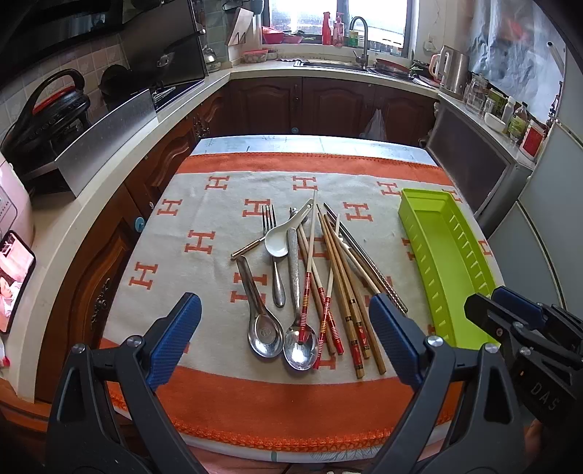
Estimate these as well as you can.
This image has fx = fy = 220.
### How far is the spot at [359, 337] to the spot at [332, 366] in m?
0.048

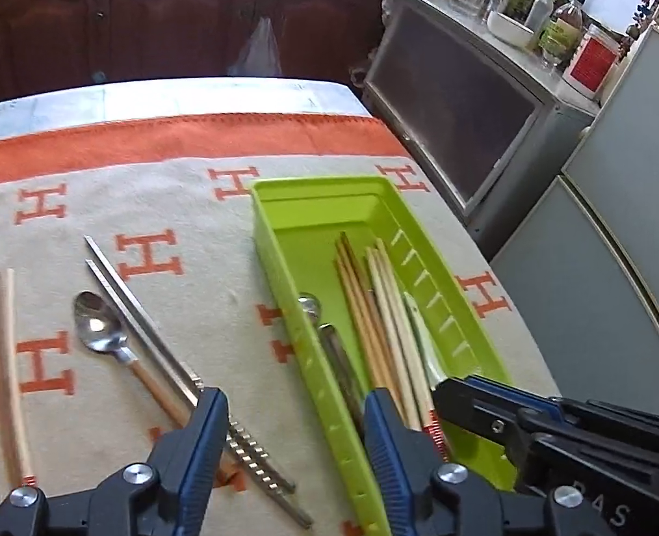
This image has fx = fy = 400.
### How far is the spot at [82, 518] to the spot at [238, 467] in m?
0.153

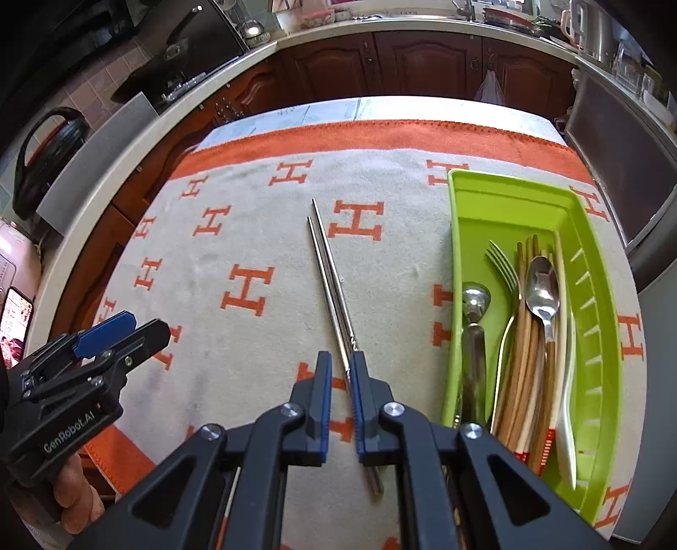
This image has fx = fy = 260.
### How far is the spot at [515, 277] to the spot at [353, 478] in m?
0.175

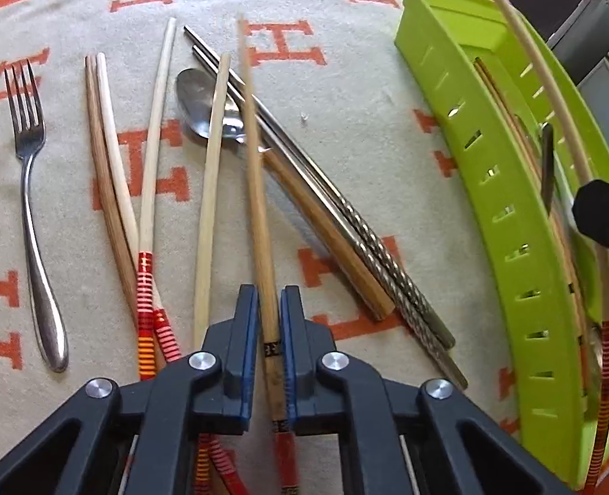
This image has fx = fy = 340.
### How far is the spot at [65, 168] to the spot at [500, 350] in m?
0.236

